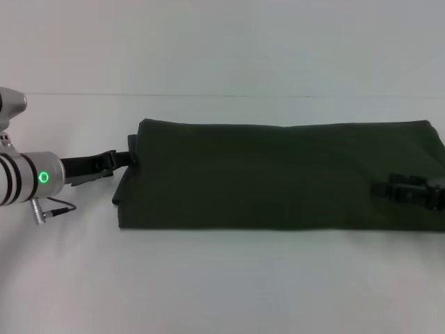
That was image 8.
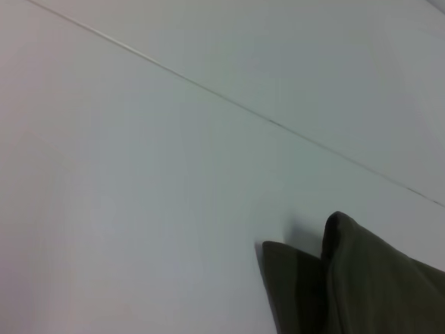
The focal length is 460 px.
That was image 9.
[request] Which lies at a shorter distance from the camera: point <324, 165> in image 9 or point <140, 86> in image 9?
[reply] Point <140, 86> in image 9
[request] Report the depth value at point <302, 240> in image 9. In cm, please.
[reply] 27.1 cm
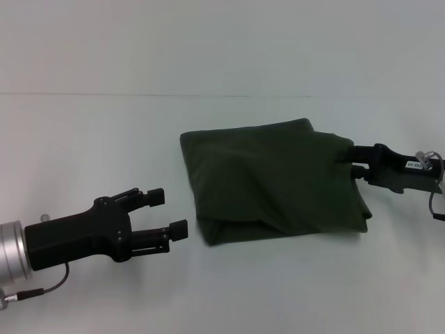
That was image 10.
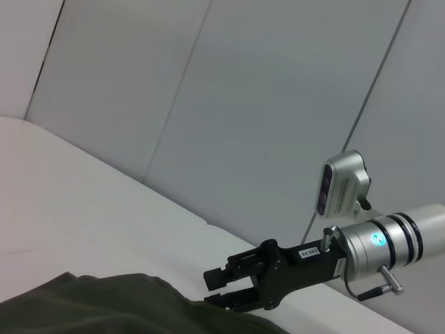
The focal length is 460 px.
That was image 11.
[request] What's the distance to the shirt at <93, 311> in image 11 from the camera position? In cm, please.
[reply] 46.4 cm
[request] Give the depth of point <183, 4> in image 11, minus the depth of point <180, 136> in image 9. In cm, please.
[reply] 75.8 cm
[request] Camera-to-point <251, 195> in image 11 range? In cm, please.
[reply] 94.5 cm
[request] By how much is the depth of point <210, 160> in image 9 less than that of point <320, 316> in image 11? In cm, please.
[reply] 43.6 cm
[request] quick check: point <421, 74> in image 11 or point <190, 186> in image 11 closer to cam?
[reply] Point <421, 74> in image 11
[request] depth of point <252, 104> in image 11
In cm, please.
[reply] 94.9 cm
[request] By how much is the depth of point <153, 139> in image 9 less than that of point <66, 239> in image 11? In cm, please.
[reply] 35.5 cm
